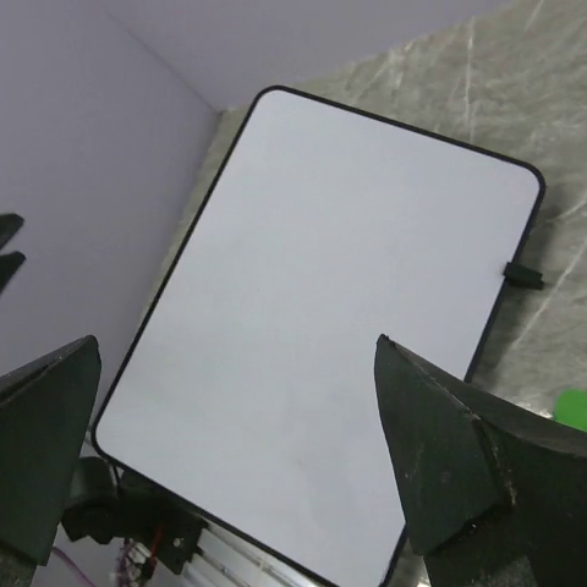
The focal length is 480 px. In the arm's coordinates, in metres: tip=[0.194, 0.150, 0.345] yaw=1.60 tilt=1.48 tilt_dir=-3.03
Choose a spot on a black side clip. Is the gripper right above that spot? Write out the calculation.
Black side clip: pixel (520, 275)
Going straight down, the gripper lands at: (565, 494)
Gap right in the picture ≈ 0.025 m (measured in the arm's xy plane; from this camera angle, the point appears left of the landing spot)
Gap up in the picture ≈ 0.172 m
Picture right, in the arm's axes = (cos(yaw), sin(yaw)) = (cos(1.60), sin(1.60)) = (-0.029, 1.000)
Picture up, in the arm's axes = (-sin(yaw), cos(yaw)) = (-1.000, -0.029)
Move = gap right * picture right + gap up * picture up = 0.025 * (-0.029, 1.000) + 0.172 * (-1.000, -0.029) = (-0.173, 0.020) m
New position = tip + move = (0.194, 0.150) + (-0.173, 0.020) = (0.021, 0.170) m
Distance to move = sqrt((-0.173)^2 + 0.020^2) = 0.174 m
Lined up (within 0.02 m)? 0.174 >= 0.02, so no
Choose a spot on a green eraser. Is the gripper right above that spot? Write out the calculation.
Green eraser: pixel (577, 410)
Going straight down, the gripper lands at: (565, 494)
Gap right in the picture ≈ 0.030 m
Gap up in the picture ≈ 0.052 m
Picture right, in the arm's axes = (cos(yaw), sin(yaw)) = (cos(1.60), sin(1.60)) = (-0.029, 1.000)
Picture up, in the arm's axes = (-sin(yaw), cos(yaw)) = (-1.000, -0.029)
Move = gap right * picture right + gap up * picture up = 0.030 * (-0.029, 1.000) + 0.052 * (-1.000, -0.029) = (-0.053, 0.028) m
New position = tip + move = (0.194, 0.150) + (-0.053, 0.028) = (0.141, 0.178) m
Distance to move = sqrt((-0.053)^2 + 0.028^2) = 0.060 m
Lined up (within 0.02 m)? 0.060 >= 0.02, so no
